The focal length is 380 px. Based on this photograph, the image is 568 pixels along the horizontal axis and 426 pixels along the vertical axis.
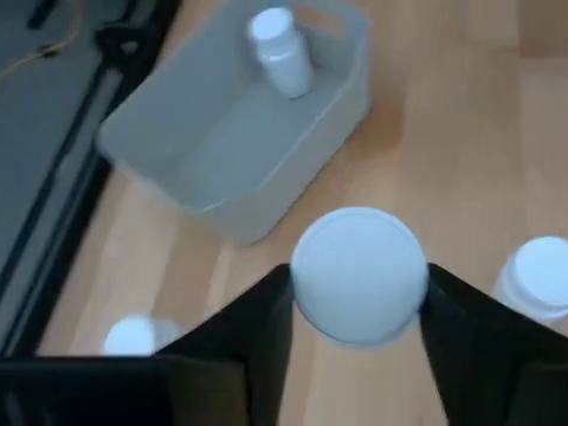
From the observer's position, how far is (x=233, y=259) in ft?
1.040

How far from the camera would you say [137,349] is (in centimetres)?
23.2

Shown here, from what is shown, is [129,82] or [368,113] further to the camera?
[129,82]

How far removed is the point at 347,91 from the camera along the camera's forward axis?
0.903ft

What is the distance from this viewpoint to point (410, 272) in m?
0.091

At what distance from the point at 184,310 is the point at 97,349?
0.263 ft

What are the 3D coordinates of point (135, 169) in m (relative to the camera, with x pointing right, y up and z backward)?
(-0.110, 0.032, -0.298)

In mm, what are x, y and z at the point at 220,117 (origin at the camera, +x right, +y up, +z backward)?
(-60, 92, -377)

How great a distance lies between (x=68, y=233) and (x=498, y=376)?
38.7cm

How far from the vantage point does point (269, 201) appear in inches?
10.81

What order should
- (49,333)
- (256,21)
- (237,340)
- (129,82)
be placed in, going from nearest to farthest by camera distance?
(237,340), (256,21), (49,333), (129,82)

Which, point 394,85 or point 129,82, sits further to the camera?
point 129,82

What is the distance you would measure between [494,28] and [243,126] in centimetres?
24.4

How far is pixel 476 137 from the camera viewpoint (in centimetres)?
28.6

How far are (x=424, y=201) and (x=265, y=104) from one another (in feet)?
0.598

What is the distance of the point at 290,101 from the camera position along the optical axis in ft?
1.197

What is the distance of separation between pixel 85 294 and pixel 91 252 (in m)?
0.040

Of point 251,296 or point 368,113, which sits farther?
point 368,113

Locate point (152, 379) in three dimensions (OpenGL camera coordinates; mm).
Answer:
(-12, -15, -37)

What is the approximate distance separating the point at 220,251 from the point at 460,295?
26.2 centimetres

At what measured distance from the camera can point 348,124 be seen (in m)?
0.300

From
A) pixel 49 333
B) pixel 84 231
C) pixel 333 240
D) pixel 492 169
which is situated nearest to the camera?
pixel 333 240

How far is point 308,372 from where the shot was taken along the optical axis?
0.259 metres
